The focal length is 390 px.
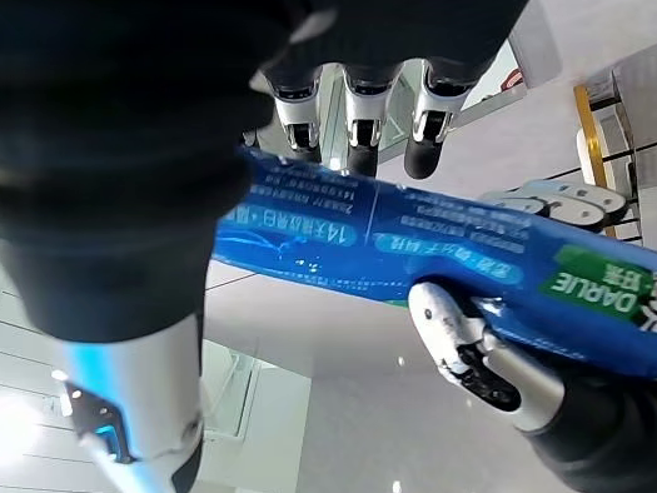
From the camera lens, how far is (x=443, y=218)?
14.0 cm

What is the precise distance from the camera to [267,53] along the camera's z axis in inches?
2.73

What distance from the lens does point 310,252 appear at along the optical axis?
0.14 m

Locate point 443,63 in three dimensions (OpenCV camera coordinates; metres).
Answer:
(0.032, -0.050, 0.113)

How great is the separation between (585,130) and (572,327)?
0.56 m

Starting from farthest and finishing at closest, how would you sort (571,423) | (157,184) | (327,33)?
(571,423), (327,33), (157,184)

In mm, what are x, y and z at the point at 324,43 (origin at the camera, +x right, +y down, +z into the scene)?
(-1, -47, 96)

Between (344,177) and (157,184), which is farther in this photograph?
(344,177)

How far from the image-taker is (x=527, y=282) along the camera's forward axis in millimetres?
130

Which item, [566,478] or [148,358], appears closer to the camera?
[148,358]

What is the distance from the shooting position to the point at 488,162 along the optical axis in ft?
2.46

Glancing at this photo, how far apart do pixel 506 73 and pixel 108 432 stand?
2.171 ft

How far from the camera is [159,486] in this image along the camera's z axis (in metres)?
0.11

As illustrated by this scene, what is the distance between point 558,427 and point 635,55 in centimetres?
62.2

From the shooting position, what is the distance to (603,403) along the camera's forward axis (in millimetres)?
123

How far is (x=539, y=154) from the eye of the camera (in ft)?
2.35

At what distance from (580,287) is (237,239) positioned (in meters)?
0.12

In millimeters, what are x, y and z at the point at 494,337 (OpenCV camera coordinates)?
(56, 31, 132)

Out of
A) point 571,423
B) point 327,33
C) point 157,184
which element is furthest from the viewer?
point 571,423

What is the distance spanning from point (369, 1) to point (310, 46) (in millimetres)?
19

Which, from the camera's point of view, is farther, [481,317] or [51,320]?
[481,317]

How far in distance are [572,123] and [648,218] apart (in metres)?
0.33

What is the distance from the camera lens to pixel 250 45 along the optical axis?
6.5cm
